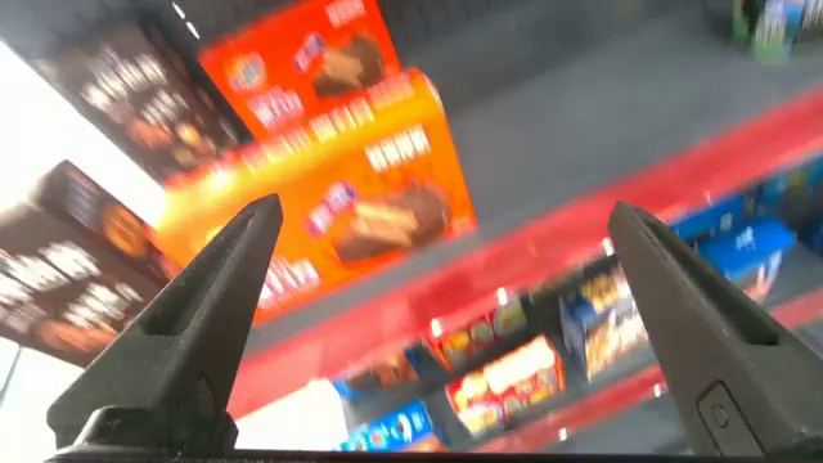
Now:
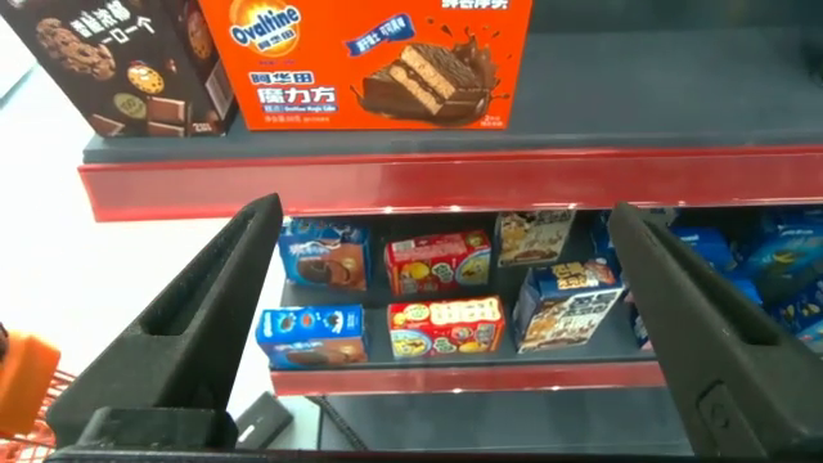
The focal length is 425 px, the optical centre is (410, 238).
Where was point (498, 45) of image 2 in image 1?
[437, 174]
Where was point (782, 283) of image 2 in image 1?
[809, 199]
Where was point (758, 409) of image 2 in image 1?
on the gripper
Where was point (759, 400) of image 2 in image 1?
on the gripper
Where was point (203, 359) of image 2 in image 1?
on the gripper
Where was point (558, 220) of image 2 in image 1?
hidden
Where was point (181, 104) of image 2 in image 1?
hidden
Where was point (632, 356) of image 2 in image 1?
hidden
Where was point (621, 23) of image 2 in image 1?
[536, 67]
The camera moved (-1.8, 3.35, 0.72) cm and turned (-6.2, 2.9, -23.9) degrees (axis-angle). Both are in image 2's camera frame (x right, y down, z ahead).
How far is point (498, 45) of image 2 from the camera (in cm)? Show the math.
Same point in image 1: (437, 174)
Lens distortion: small
Without the rotation = (437, 174) rotated by (6.2, -2.9, 23.9) degrees = (450, 140)
Parallax in y = 140 - 45 = 95 px
Pixels from centre = 140 - 238 = -98 px
Depth = (focal length * move down - pixels from centre * move ahead) / parallax = (425 * 3.35 - (-98) * 0.72) / 95 = (1423.75 - (-70.56)) / 95 = 1494.31 / 95 = 15.7 cm
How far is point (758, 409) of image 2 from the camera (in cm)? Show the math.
Same point in image 1: it moves with the camera, so can't triangulate
Depth by eye ~ 7.0 cm
